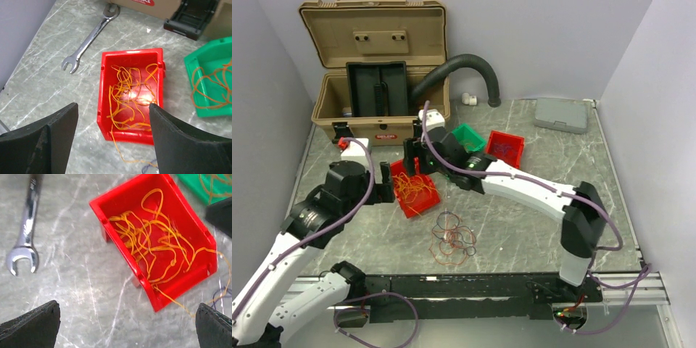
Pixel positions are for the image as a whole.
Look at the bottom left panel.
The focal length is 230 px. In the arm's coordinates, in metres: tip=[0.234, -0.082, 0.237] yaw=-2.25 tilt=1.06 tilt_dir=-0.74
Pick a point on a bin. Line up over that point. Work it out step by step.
Bin: pixel (178, 285)
Spot straight below the gripper: (116, 313)
Gap right in the image ≈ 0.088 m
Gap up in the image ≈ 0.040 m
Image right, in the arm's axes = (cos(yaw), sin(yaw)) = (cos(-2.25), sin(-2.25)) = (-0.628, -0.778)
Image up, in the arm's axes = (-sin(yaw), cos(yaw)) = (0.778, -0.628)
Move = gap right · image right + gap up · image up = 0.088 · (-0.628, -0.778) + 0.040 · (0.778, -0.628) = (-0.024, -0.094) m
Target = tip + move = (0.234, -0.082) + (-0.024, -0.094) = (0.210, -0.176) m
Length of the move = √((-0.024)² + (-0.094)²) = 0.097 m
Lined up already (within 0.02 m)? 0.097 ≥ 0.02, so no
